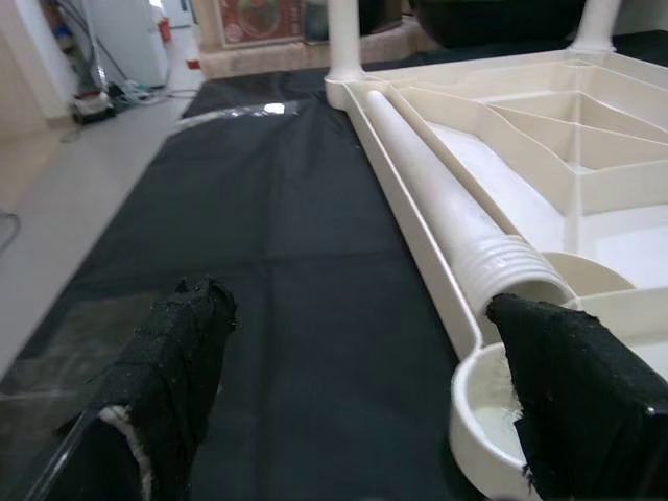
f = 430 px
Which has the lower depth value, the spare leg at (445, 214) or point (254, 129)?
the spare leg at (445, 214)
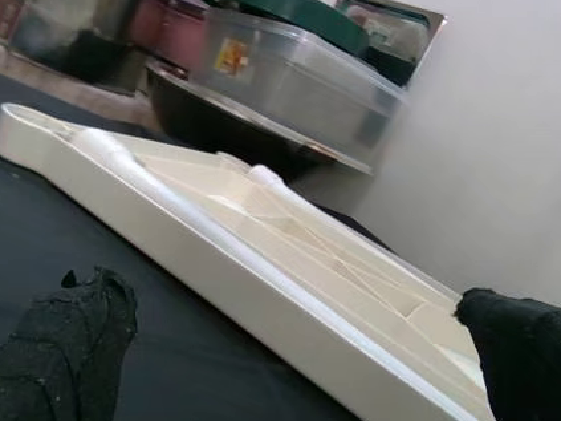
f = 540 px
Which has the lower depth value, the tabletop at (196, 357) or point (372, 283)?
the tabletop at (196, 357)
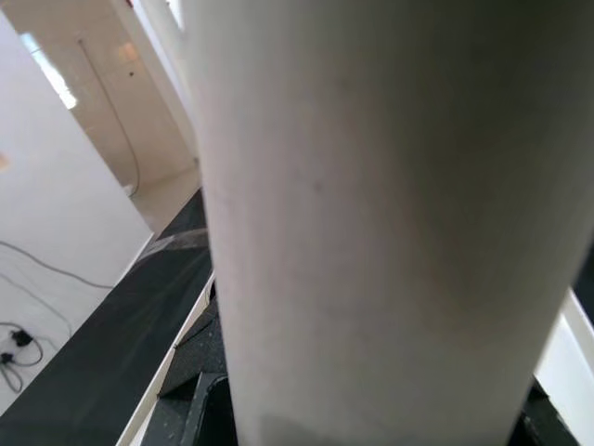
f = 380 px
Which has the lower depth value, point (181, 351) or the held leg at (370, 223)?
the held leg at (370, 223)
